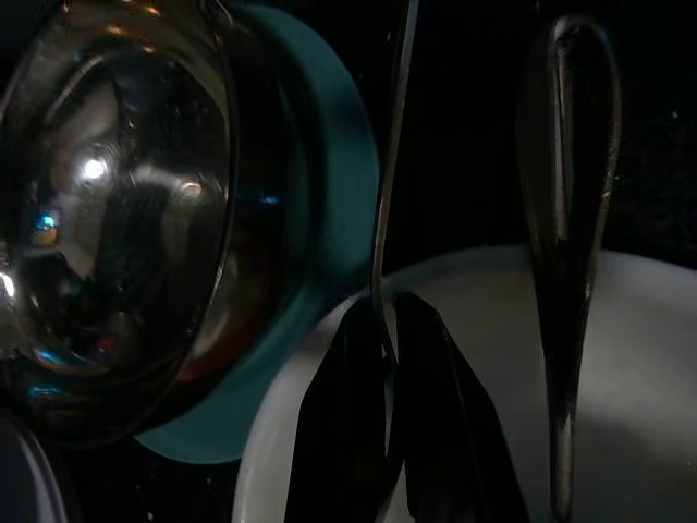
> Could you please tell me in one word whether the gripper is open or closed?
Closed
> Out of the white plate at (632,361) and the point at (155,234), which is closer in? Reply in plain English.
Should be the white plate at (632,361).
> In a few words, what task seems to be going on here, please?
Picking up a metal utensil among dishes
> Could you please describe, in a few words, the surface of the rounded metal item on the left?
Shiny and reflective, with bright highlights
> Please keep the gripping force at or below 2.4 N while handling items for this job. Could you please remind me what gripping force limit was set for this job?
2.4 N
